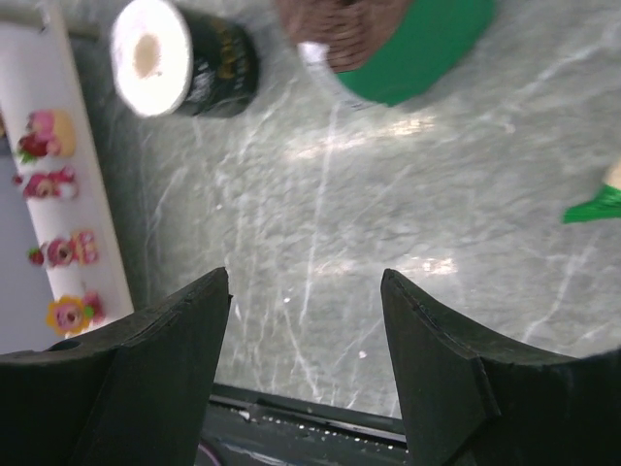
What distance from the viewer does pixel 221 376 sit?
1.811ft

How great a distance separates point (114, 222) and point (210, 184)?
235mm

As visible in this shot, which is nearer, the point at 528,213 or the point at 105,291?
the point at 528,213

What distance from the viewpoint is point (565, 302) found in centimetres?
30.2

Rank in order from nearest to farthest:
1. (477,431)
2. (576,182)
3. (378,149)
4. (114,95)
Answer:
(477,431) → (576,182) → (378,149) → (114,95)

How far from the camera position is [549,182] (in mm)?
289

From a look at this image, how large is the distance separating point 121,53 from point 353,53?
243mm

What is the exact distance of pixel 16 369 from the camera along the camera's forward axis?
0.05 meters

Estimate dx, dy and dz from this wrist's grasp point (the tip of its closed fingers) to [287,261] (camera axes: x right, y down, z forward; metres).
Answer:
(-0.029, 0.017, 0.290)

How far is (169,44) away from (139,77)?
0.05m

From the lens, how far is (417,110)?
327 mm

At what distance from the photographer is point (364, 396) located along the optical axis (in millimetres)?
427

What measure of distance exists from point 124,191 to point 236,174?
0.754 ft

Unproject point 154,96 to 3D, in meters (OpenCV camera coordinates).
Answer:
(-0.147, -0.121, 0.342)

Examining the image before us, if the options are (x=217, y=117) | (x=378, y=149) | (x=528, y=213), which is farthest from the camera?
(x=217, y=117)

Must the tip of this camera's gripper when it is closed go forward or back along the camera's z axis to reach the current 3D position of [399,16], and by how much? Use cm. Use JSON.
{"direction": "forward", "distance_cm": 5.5}

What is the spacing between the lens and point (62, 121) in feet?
1.58

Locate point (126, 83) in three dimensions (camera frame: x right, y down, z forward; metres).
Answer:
(-0.180, -0.139, 0.356)

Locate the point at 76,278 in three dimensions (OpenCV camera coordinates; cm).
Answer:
(-36.8, 7.2, 57.5)

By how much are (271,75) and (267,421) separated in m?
0.44

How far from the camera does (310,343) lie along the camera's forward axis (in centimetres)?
44.9

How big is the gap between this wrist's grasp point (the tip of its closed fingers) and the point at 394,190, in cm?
22.6

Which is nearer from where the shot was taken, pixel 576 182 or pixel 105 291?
pixel 576 182

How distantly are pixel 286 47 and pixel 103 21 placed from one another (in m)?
0.31

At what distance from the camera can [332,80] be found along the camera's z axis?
0.817 ft

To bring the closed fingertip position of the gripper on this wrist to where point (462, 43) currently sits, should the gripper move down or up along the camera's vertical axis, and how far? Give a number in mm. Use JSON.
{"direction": "up", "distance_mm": 150}

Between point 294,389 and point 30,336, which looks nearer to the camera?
point 294,389
